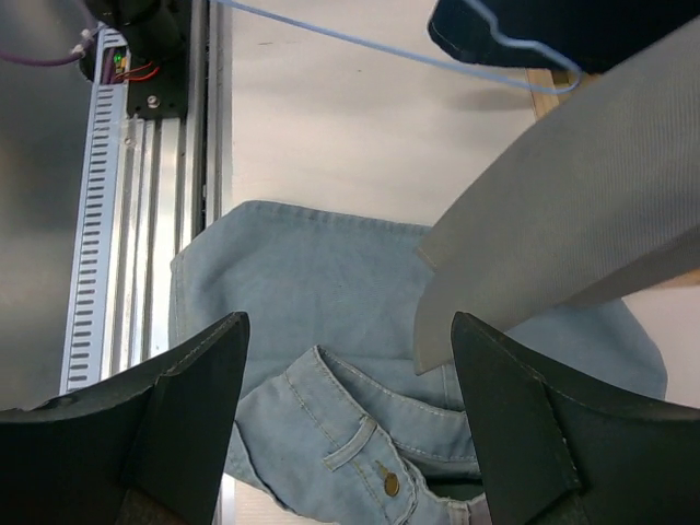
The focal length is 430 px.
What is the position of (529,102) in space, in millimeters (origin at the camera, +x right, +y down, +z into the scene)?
(203, -191, 491)

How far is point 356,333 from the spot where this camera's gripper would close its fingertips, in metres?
0.272

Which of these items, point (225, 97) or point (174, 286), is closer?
point (174, 286)

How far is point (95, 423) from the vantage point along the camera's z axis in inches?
2.46

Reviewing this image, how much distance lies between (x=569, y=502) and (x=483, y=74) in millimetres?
523

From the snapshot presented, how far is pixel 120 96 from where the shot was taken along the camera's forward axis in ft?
1.684

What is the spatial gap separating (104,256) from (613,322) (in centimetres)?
52.9

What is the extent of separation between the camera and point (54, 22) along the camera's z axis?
0.549m

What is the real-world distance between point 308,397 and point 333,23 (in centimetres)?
44.8

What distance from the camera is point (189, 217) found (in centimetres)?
46.7

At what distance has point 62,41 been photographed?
539mm

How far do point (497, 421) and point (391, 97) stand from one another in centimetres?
46.0

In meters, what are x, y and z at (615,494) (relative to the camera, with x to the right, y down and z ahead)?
(0.038, 0.033, 0.061)

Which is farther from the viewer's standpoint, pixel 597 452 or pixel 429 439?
pixel 429 439

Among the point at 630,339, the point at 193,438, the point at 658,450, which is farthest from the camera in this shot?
the point at 630,339

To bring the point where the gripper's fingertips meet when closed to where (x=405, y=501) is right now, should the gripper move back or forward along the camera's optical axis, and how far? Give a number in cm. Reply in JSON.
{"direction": "forward", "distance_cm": 17.4}

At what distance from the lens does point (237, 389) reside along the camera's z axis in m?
0.136

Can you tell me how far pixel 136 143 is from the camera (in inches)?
19.39

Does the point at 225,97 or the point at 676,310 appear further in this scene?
the point at 225,97

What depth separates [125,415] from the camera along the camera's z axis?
7.0 centimetres

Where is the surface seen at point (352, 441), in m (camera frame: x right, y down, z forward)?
(-0.001, 0.148, 0.364)

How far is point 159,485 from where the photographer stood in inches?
3.22

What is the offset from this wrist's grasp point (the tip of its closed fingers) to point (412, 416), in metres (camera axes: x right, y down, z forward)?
(0.052, 0.108, 0.215)

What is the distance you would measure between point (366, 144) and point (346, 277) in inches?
6.20

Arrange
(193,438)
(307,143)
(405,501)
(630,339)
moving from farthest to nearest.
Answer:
(307,143) → (630,339) → (405,501) → (193,438)

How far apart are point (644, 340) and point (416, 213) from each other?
25.5cm

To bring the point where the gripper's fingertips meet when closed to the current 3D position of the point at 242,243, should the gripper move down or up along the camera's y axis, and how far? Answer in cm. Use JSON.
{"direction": "up", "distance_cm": 4.4}
